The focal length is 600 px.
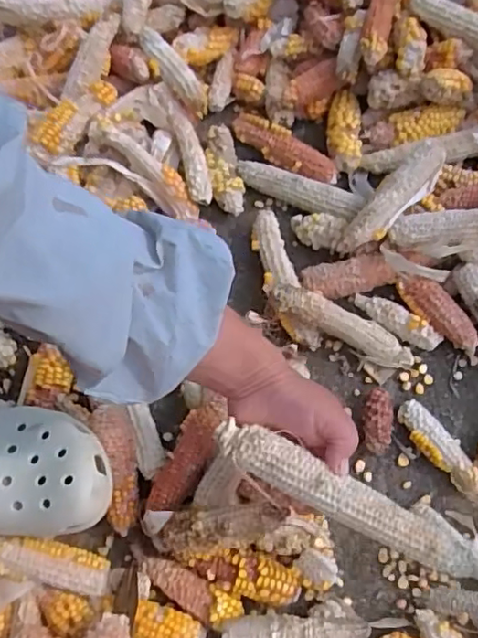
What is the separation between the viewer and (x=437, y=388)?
587 mm

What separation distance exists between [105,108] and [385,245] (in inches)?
12.43

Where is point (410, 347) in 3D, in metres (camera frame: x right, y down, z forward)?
(0.176, 0.030, 0.594)

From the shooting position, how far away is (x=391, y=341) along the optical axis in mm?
579

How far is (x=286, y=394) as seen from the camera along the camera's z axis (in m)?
0.427

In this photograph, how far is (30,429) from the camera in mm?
505

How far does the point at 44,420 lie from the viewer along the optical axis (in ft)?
1.687

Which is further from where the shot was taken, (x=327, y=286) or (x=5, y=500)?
(x=327, y=286)

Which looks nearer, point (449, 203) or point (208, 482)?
point (208, 482)

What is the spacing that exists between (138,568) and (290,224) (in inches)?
14.65

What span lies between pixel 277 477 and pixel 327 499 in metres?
0.039

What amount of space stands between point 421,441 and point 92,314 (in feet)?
1.231

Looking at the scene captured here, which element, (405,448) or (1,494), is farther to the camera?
(405,448)

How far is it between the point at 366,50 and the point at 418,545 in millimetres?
474

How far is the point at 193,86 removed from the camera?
64.5 cm

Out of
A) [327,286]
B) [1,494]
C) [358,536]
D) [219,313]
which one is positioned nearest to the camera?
[219,313]

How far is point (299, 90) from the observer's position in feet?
2.101

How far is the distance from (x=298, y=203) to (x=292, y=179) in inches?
0.98

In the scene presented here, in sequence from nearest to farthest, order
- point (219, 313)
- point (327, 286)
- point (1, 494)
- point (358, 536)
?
point (219, 313) < point (1, 494) < point (358, 536) < point (327, 286)

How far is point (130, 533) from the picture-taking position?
53.9 centimetres

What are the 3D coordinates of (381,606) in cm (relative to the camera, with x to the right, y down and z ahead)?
(13.2, 26.7, 52.2)

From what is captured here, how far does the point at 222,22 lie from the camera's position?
0.686 m

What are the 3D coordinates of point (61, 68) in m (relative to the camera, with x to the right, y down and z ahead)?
(-0.189, -0.269, 0.699)
